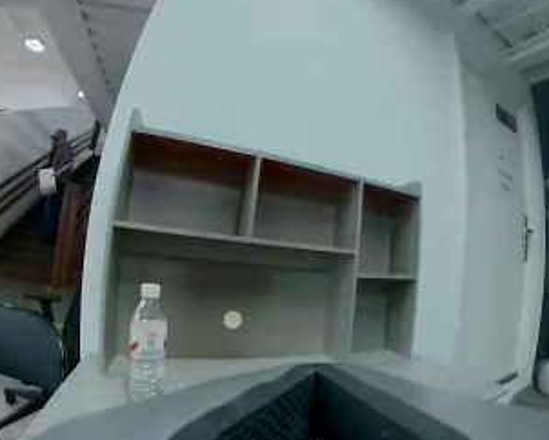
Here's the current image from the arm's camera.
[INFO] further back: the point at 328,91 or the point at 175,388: the point at 328,91
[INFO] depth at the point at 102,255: 64.9 centimeters
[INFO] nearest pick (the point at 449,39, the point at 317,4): the point at 317,4
